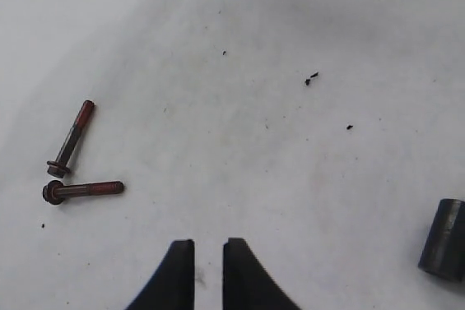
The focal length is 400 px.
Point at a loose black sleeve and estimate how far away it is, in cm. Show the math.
Location: (442, 239)
Opposite edges: (441, 200), (441, 279)
Size in the image = 279 - 200 = 79 px
Physical size ≈ 3.5 cm
Distance from the camera = focal length · physical size / size in the image = 400 · 3.5 / 79 = 17.7 cm
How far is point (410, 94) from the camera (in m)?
0.223
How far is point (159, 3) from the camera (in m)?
0.371
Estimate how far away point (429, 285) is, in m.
0.186
